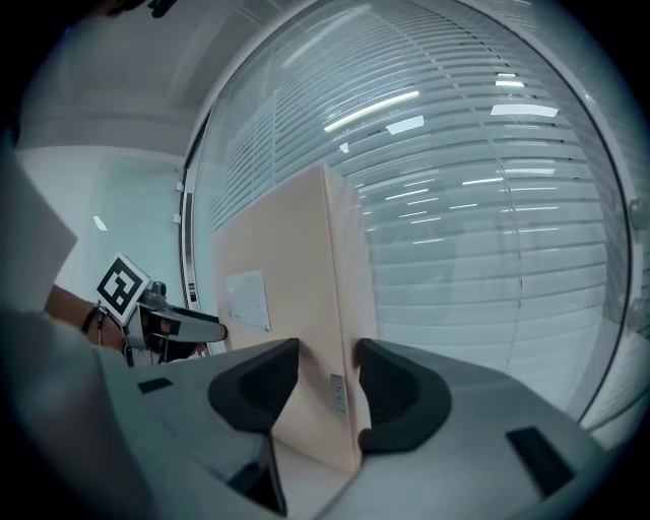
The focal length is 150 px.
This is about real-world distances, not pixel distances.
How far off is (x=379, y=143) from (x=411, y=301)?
0.575 ft

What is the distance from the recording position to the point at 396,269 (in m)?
0.14

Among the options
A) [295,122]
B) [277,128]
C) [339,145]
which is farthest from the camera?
[277,128]

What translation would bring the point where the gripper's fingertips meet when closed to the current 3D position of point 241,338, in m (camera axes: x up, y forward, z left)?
(-0.031, 0.033, 0.083)

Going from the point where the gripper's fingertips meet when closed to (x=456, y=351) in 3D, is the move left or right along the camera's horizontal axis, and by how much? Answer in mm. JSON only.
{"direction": "right", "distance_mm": 135}

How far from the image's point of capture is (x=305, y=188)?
0.330 ft

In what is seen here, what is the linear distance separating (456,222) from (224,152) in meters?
0.64

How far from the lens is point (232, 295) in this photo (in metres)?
0.14

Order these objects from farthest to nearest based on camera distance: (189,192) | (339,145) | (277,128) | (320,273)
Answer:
(189,192) > (277,128) > (339,145) > (320,273)

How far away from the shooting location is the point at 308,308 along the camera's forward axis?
0.10 m

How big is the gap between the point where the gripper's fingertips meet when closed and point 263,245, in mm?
79

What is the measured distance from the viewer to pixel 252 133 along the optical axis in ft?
0.99

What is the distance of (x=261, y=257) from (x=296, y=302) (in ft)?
0.15

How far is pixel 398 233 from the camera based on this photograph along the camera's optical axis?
5.62 inches

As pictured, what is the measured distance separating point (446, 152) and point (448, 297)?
139 millimetres

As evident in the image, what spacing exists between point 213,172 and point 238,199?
0.30 m

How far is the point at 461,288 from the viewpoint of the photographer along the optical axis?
0.11 meters

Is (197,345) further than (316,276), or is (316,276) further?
(197,345)

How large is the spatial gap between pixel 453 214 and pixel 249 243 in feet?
0.61

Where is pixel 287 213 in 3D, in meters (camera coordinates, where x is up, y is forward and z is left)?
(0.033, 0.107, 0.028)

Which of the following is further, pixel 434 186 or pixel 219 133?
pixel 219 133

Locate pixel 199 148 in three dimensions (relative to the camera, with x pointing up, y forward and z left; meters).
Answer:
(0.602, 0.577, 0.687)

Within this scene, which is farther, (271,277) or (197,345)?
(197,345)

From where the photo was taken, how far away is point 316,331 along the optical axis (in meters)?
0.10

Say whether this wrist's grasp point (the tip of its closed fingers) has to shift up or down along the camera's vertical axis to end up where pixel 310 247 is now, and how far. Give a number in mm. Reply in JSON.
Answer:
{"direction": "up", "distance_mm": 61}

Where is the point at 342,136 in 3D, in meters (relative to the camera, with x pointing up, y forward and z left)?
(0.164, 0.171, -0.021)

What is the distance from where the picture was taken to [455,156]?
10.4cm
